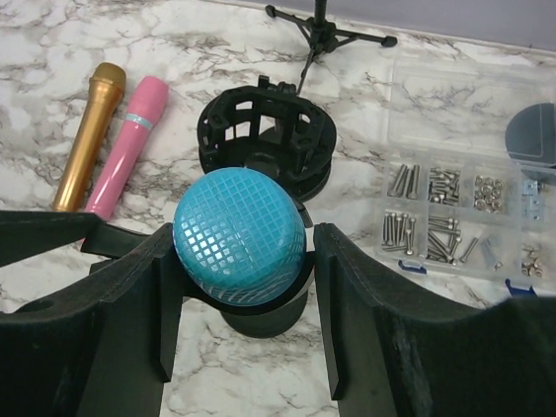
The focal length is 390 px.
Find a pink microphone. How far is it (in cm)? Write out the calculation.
Location: (149, 100)
Edges: (116, 141), (140, 153)
Size in pixels = sqrt((140 - 116)^2 + (153 - 141)^2) = 27 px
Physical size ≈ 3.3 cm
Depth = focal length * physical size / size in pixels = 390 * 3.3 / 27 = 47.7 cm
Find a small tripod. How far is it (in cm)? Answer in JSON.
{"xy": [320, 32], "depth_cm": 49.4}
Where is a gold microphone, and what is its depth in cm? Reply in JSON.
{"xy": [108, 83], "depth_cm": 52.6}
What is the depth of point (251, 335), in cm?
44.7
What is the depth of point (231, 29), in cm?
58.9
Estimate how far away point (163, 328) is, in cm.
11.4
